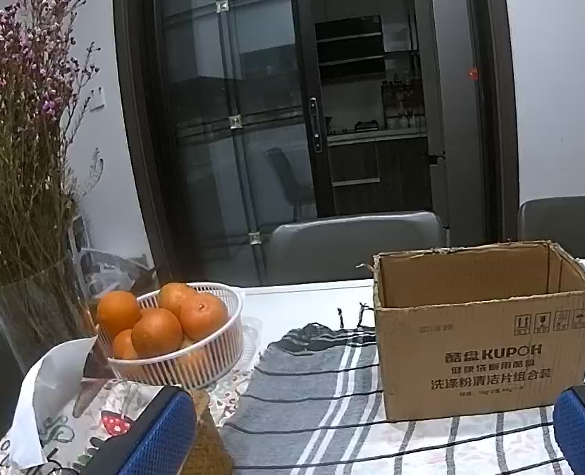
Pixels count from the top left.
The point at (394, 163) and the point at (323, 64): distance in metres? Roughly is fine.

1.1

Camera distance of the point at (399, 348) in metres? Roughly is fine.

0.4

Would you say the point at (65, 107) sits under 0.3 metres away from the camera?

No

Compare the depth of the point at (533, 335) and the point at (567, 174). Which is farther?

point at (567, 174)

The point at (323, 64) — depth in metres? Roughly is fine.

3.5

What's the length of the vector from the point at (65, 107) to the point at (399, 348) in metres? Roughly is fine.

0.4

